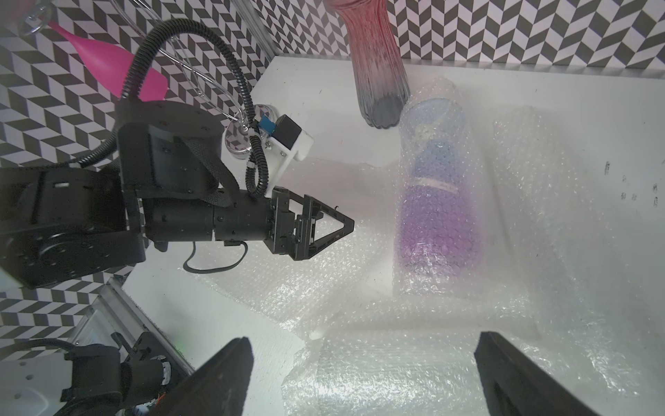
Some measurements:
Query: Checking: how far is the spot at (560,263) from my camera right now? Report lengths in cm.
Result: 25.5 centimetres
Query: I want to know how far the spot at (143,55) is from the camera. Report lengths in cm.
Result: 18.1 centimetres
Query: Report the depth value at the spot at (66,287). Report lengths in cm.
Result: 48.5 centimetres
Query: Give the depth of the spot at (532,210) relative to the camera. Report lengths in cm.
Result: 28.6 centimetres
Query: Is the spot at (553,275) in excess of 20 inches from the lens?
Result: no
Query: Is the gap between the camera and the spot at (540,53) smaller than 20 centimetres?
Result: no
